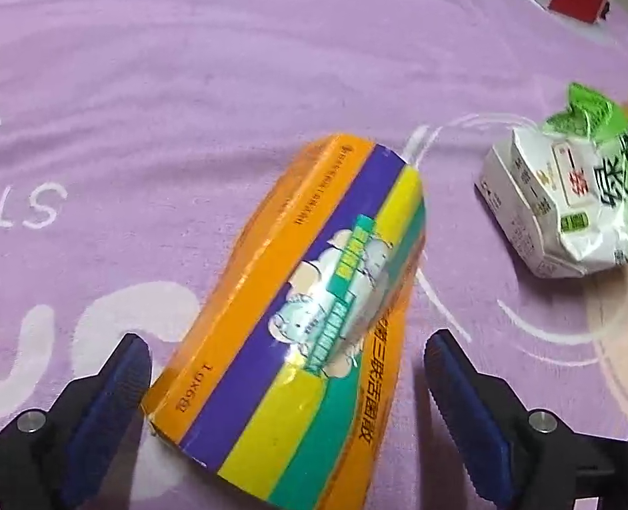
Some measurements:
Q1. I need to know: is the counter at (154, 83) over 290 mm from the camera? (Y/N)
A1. N.

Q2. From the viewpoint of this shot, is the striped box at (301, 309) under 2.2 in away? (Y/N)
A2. N.

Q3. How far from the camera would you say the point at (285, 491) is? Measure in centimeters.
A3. 8.2 cm, roughly.

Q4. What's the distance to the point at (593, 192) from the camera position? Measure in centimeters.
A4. Approximately 12.8 cm.

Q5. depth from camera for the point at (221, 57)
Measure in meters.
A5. Roughly 0.203 m.

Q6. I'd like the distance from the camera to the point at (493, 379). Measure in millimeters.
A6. About 92 mm from the camera.

